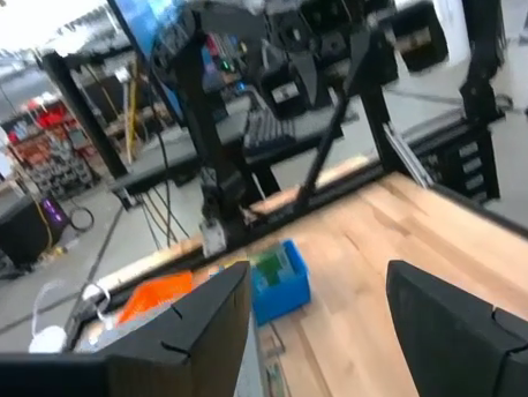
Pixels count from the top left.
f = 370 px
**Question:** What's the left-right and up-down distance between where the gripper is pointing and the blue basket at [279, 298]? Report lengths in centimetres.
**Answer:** Left 2.2 cm, down 24.7 cm

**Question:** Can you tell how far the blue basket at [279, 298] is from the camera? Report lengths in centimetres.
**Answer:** ~53.4 cm

